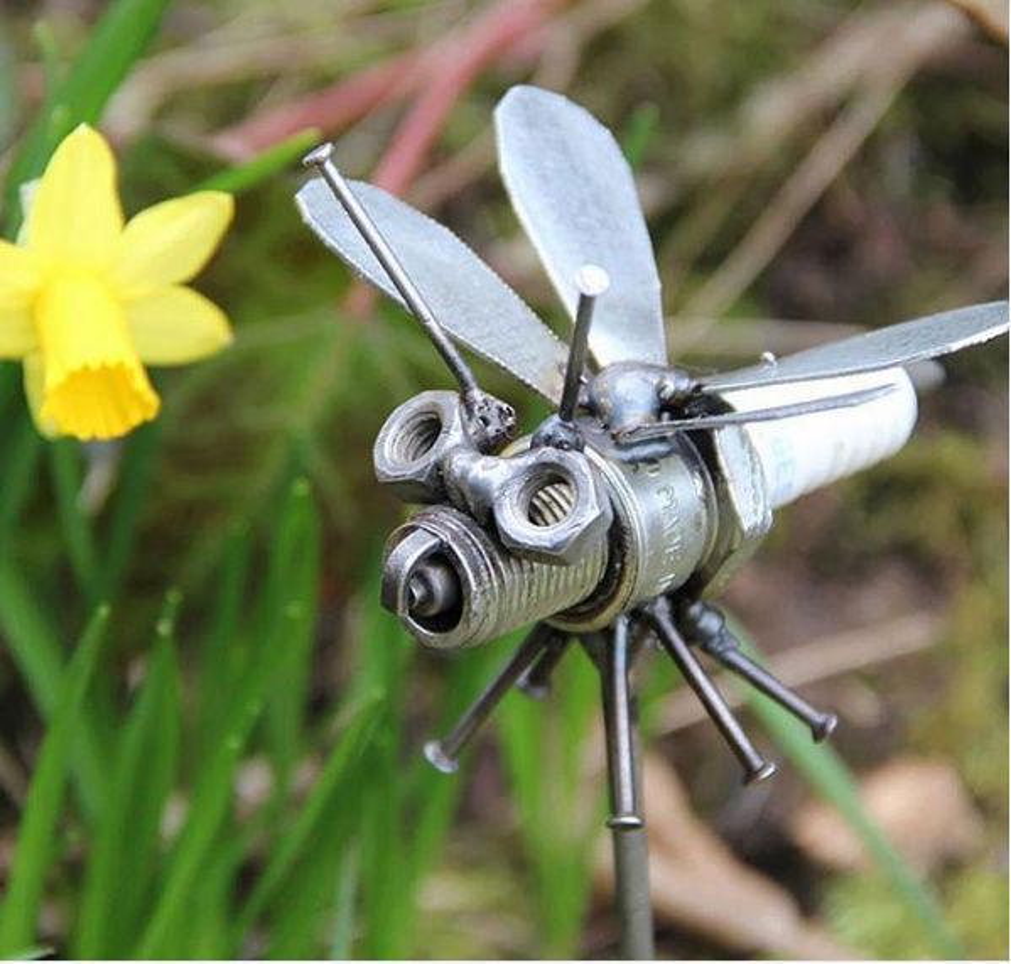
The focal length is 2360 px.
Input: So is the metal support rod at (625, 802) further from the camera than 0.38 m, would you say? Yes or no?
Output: no
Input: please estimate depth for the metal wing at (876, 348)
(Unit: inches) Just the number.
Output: 10.7
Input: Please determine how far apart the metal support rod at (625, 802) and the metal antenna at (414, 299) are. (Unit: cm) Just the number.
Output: 6.6
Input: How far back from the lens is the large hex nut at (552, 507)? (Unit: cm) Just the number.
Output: 26.0
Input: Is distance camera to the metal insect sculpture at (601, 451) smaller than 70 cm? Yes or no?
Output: yes
